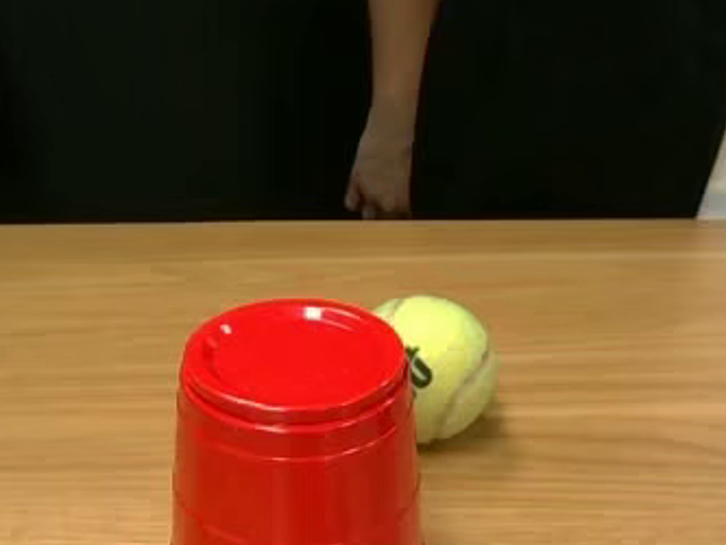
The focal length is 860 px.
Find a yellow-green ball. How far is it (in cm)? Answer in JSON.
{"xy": [445, 341], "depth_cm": 35.4}
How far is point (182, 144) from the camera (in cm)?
67.9
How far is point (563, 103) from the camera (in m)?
0.63
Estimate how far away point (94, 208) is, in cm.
70.5
